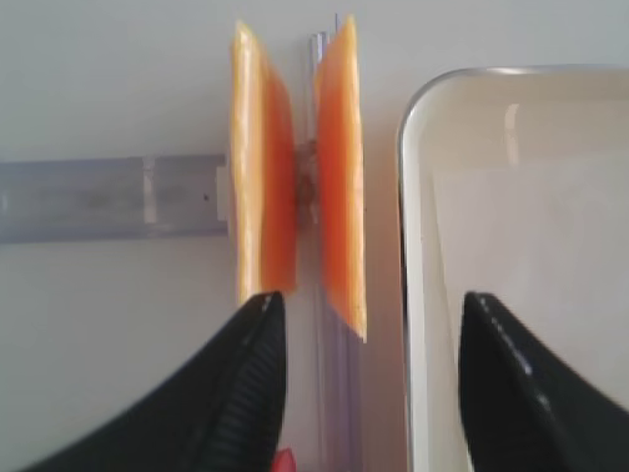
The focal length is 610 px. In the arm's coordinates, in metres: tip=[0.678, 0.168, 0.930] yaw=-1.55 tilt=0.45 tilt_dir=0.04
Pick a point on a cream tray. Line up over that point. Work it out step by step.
Cream tray: at (417, 280)
Where the gripper would land: (372, 286)
Gap right in the image ≈ 0.020 m
Gap up in the image ≈ -0.006 m
Image right, in the arm's axes = (cos(yaw), sin(yaw)) = (cos(-1.55), sin(-1.55)) = (0.021, -1.000)
Image up, in the arm's axes = (-sin(yaw), cos(yaw)) = (1.000, 0.021)
Move = gap right × image right + gap up × image up = 0.020 × (0.021, -1.000) + (-0.006) × (1.000, 0.021) = (-0.006, -0.020) m
New position = tip + move = (0.678, 0.168) + (-0.006, -0.020) = (0.672, 0.148) m
Distance to move = √((-0.006)² + (-0.020)²) = 0.021 m
Lined up before moving (within 0.02 m)? 0.021 ≥ 0.02, so no
